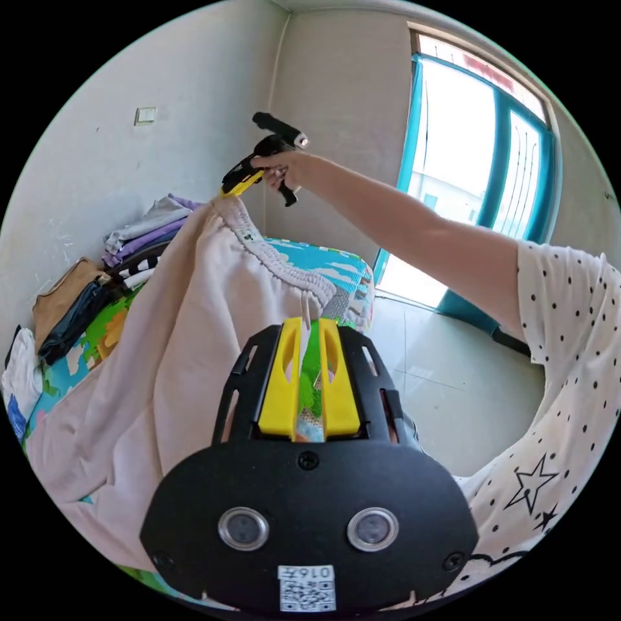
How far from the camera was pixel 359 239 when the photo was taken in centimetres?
125.7

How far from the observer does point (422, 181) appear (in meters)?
1.001

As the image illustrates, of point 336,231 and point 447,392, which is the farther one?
point 336,231

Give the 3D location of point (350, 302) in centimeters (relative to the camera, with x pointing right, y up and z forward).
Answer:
(8.7, 2.9, 39.8)

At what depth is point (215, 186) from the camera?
84.8cm

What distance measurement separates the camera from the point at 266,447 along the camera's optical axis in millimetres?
48

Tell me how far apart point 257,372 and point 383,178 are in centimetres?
136.9

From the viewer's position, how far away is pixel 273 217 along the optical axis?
1360 millimetres

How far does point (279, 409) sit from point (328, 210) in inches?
54.70

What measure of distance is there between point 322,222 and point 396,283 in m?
0.904

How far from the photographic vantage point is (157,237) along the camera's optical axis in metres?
0.404

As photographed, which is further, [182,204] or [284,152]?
[182,204]

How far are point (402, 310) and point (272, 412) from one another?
1627 mm

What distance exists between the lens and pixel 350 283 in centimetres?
45.3

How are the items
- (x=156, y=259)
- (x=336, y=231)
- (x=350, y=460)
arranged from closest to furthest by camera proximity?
(x=350, y=460) < (x=156, y=259) < (x=336, y=231)

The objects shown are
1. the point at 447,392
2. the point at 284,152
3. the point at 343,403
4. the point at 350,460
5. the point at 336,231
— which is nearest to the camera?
the point at 350,460

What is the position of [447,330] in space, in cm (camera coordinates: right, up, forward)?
(120.8, -13.1, 135.2)

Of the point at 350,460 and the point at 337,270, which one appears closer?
the point at 350,460

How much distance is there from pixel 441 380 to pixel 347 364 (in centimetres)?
126.9

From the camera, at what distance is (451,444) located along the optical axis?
64.4 centimetres

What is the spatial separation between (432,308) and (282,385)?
1.894 meters

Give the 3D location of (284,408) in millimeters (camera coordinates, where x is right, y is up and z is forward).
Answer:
(-11, -37, 66)

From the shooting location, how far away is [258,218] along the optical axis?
1.340 meters
